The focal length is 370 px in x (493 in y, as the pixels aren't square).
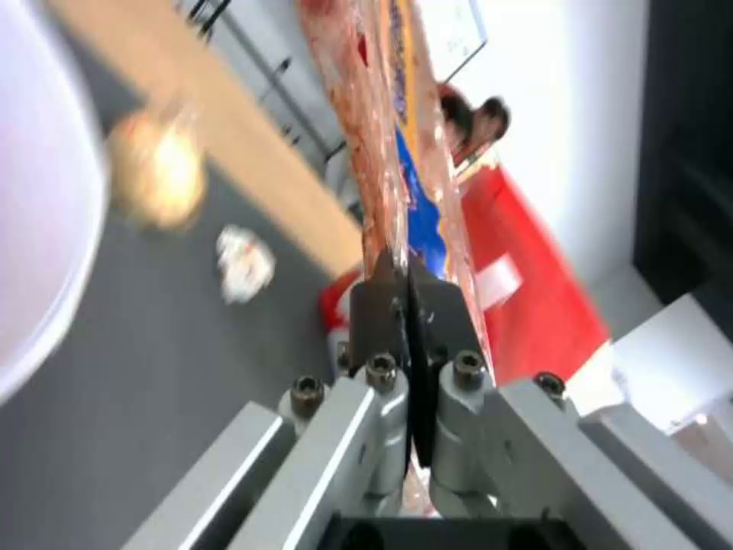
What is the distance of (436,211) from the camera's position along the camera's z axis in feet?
0.51

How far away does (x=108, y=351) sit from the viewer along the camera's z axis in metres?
0.25

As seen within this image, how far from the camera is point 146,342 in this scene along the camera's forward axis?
0.919ft

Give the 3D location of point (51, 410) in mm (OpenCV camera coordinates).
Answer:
(-176, 56, 206)

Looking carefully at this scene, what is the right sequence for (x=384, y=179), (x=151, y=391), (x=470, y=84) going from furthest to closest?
1. (x=470, y=84)
2. (x=151, y=391)
3. (x=384, y=179)

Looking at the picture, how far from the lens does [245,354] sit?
37.3 centimetres

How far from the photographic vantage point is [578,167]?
3920 mm

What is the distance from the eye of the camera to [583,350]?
0.31 m

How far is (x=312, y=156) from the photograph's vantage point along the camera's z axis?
11.153ft

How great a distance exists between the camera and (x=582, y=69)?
3.26 meters

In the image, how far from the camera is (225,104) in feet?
2.04

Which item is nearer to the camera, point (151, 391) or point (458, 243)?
point (458, 243)

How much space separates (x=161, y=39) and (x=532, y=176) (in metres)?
3.94

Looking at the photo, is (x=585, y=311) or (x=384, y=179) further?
(x=585, y=311)

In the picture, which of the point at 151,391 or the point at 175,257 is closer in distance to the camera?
the point at 151,391

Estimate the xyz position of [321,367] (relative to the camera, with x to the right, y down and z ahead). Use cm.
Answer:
(-5.7, 8.7, 49.0)

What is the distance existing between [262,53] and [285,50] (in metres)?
0.18

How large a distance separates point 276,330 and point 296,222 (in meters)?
0.25

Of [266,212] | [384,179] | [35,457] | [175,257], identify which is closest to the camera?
[384,179]

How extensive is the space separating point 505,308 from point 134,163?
315 mm

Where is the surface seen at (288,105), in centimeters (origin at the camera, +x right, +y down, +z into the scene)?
(-64.7, -109.1, 310.6)

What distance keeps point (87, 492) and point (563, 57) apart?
12.467 ft

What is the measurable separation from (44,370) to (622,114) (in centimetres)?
452.0
